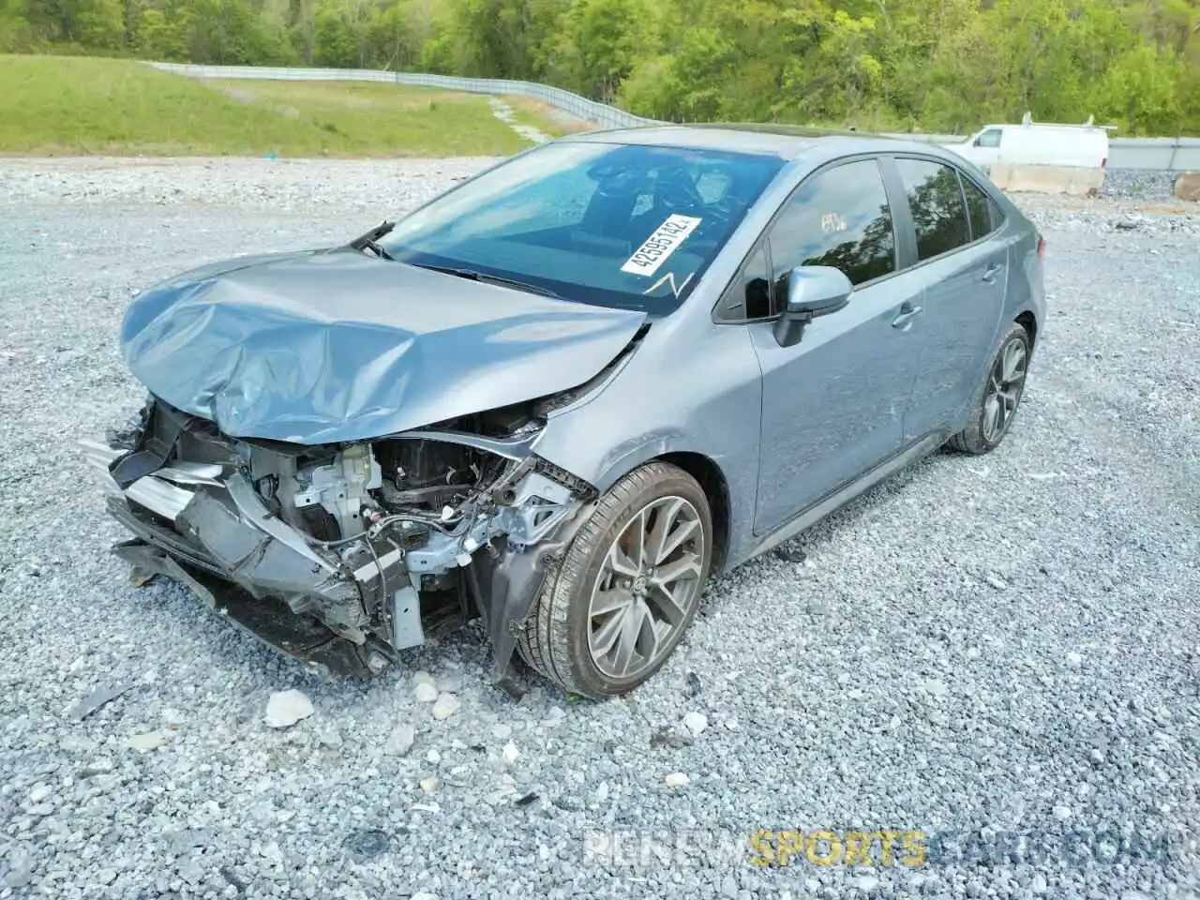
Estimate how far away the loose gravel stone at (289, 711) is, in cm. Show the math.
Edges: (265, 709), (314, 709)
Physical size ≈ 15.9 cm
Apparent size = 314 - 265 = 49 px
Focal length ≈ 950 px
Distance from the camera = focal length × physical size / apparent size = 950 × 15.9 / 49 = 308.3 cm
